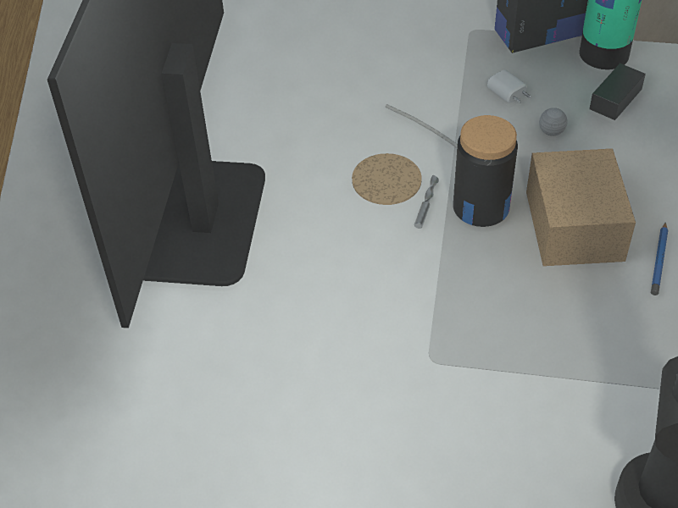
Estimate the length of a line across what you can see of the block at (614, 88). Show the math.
Actual span ~ 4.9 cm
Opposite edges: (604, 80), (630, 102)
Apparent span = sqrt((630 - 604)**2 + (102 - 80)**2) = 34 px
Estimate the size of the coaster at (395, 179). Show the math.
Actual span ~ 9.6 cm
Opposite edges: (352, 179), (421, 179)
Apparent span = 421 - 352 = 69 px
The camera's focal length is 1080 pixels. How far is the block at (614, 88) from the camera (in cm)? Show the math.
Distance = focal length * actual span / apparent span = 1080 * 4.9 / 34 = 155.6 cm
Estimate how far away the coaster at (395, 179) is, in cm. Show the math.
Distance = focal length * actual span / apparent span = 1080 * 9.6 / 69 = 150.3 cm
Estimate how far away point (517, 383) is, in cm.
127.6
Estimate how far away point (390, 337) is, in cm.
132.5
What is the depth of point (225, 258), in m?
1.40
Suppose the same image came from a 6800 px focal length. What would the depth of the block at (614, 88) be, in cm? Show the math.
Distance = focal length * actual span / apparent span = 6800 * 4.9 / 34 = 980.0 cm
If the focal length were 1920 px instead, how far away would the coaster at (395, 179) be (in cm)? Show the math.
Distance = focal length * actual span / apparent span = 1920 * 9.6 / 69 = 267.1 cm
